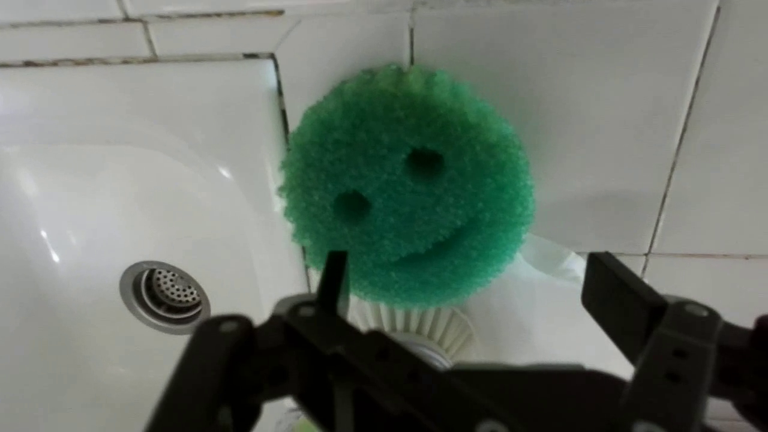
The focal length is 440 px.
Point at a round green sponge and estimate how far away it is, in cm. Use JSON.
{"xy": [414, 186], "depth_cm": 16.4}
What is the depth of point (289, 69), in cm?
18.7
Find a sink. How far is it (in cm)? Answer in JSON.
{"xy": [210, 132], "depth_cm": 20.6}
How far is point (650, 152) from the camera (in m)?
0.186
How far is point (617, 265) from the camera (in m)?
0.142
